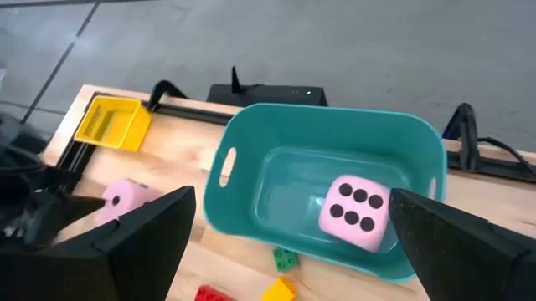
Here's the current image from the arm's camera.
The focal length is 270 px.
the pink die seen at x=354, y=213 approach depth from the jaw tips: 0.188 m
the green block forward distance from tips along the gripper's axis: 0.228 m
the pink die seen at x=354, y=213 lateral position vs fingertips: 0.095 m to the right
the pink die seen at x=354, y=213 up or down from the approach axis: down
